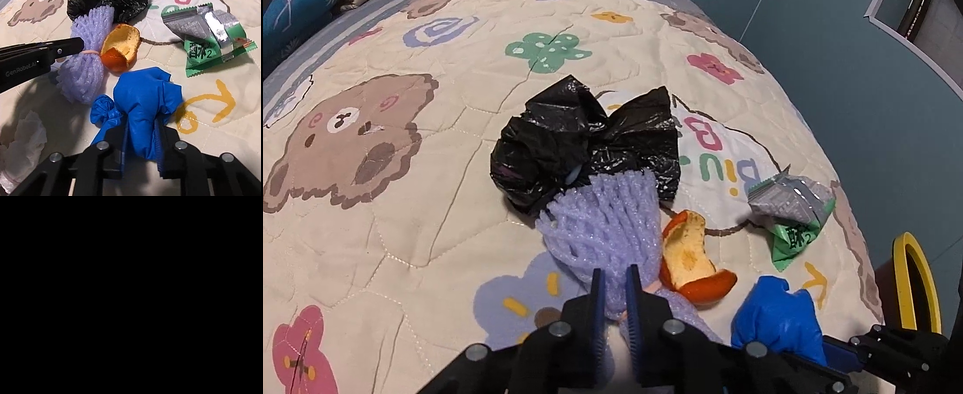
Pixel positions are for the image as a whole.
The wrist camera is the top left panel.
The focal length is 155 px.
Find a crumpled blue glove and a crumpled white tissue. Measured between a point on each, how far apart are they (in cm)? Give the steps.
Crumpled blue glove: pixel (143, 98), depth: about 11.0 cm
Crumpled white tissue: pixel (22, 144), depth: about 11.0 cm
Difference across the image: about 13.2 cm
Depth difference = 11.0 - 11.0 = 0.0 cm
Total distance = sqrt(difference across the image^2 + depth difference^2) = sqrt(13.2^2 + 0.0^2) = 13.2 cm
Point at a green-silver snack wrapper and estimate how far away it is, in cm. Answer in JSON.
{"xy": [209, 39], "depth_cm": 12.2}
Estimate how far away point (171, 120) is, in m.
0.125
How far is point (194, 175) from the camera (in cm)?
5.6
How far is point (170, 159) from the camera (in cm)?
7.1
